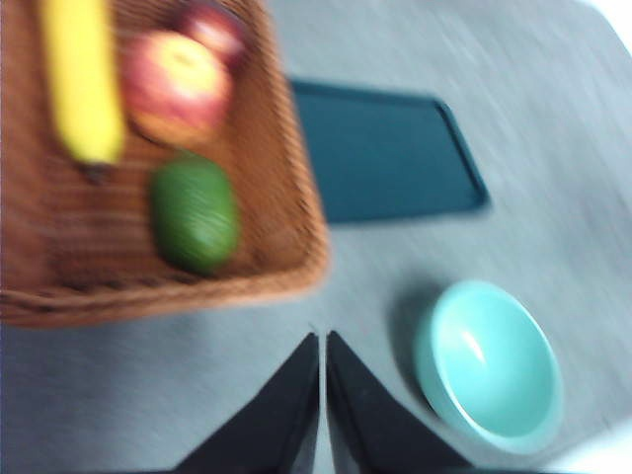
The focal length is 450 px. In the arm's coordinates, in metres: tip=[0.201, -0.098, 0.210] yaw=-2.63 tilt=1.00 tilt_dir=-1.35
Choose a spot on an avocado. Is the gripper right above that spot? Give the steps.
Avocado: at (195, 213)
Going straight down, the gripper lands at: (193, 448)
Error right in the image ≈ -0.031 m
Error up in the image ≈ 0.119 m
Image right, in the arm's axes = (cos(yaw), sin(yaw)) = (cos(-2.63), sin(-2.63)) = (-0.872, -0.490)
Image up, in the arm's axes = (-sin(yaw), cos(yaw)) = (0.490, -0.872)
Move = error right × image right + error up × image up = -0.031 × (-0.872, -0.490) + 0.119 × (0.490, -0.872) = (0.085, -0.089) m
Goal = tip + move = (0.201, -0.098) + (0.085, -0.089) = (0.286, -0.187) m
Length of the move = √(0.085² + (-0.089)²) = 0.123 m
Lined up (within 0.02 m)? 0.123 ≥ 0.02, so no
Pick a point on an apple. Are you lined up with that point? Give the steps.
Apple: at (179, 83)
Going straight down, the gripper lands at: (193, 448)
Error right in the image ≈ -0.057 m
Error up in the image ≈ 0.204 m
Image right, in the arm's axes = (cos(yaw), sin(yaw)) = (cos(-2.63), sin(-2.63)) = (-0.872, -0.490)
Image up, in the arm's axes = (-sin(yaw), cos(yaw)) = (0.490, -0.872)
Move = error right × image right + error up × image up = -0.057 × (-0.872, -0.490) + 0.204 × (0.490, -0.872) = (0.150, -0.150) m
Goal = tip + move = (0.201, -0.098) + (0.150, -0.150) = (0.351, -0.248) m
Length of the move = √(0.150² + (-0.150)²) = 0.212 m
Lined up (within 0.02 m)? 0.212 ≥ 0.02, so no
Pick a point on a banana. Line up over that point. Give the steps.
Banana: at (82, 83)
Going straight down, the gripper lands at: (193, 448)
Error right in the image ≈ -0.114 m
Error up in the image ≈ 0.198 m
Image right, in the arm's axes = (cos(yaw), sin(yaw)) = (cos(-2.63), sin(-2.63)) = (-0.872, -0.490)
Image up, in the arm's axes = (-sin(yaw), cos(yaw)) = (0.490, -0.872)
Move = error right × image right + error up × image up = -0.114 × (-0.872, -0.490) + 0.198 × (0.490, -0.872) = (0.196, -0.117) m
Goal = tip + move = (0.201, -0.098) + (0.196, -0.117) = (0.397, -0.215) m
Length of the move = √(0.196² + (-0.117)²) = 0.228 m
Lined up already (within 0.02 m)? 0.228 ≥ 0.02, so no
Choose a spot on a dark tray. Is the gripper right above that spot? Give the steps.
Dark tray: at (385, 148)
Going straight down, the gripper lands at: (193, 448)
Error right in the image ≈ 0.152 m
Error up in the image ≈ 0.295 m
Image right, in the arm's axes = (cos(yaw), sin(yaw)) = (cos(-2.63), sin(-2.63)) = (-0.872, -0.490)
Image up, in the arm's axes = (-sin(yaw), cos(yaw)) = (0.490, -0.872)
Move = error right × image right + error up × image up = 0.152 × (-0.872, -0.490) + 0.295 × (0.490, -0.872) = (0.012, -0.332) m
Goal = tip + move = (0.201, -0.098) + (0.012, -0.332) = (0.213, -0.430) m
Length of the move = √(0.012² + (-0.332)²) = 0.332 m
Lined up (within 0.02 m)? 0.332 ≥ 0.02, so no
